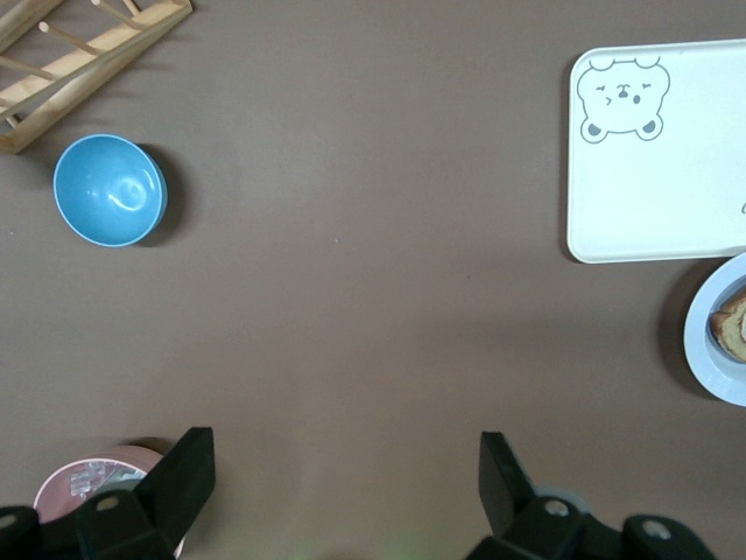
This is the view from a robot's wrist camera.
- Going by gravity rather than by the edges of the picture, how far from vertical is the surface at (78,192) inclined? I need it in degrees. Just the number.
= 43
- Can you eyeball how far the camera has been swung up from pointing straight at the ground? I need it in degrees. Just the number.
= 9
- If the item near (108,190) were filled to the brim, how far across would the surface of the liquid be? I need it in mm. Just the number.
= 124
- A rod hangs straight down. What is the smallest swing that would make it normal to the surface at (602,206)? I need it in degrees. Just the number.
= 1
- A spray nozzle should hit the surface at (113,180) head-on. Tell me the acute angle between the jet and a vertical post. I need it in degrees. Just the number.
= 17
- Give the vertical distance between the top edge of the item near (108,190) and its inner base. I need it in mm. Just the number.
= 38
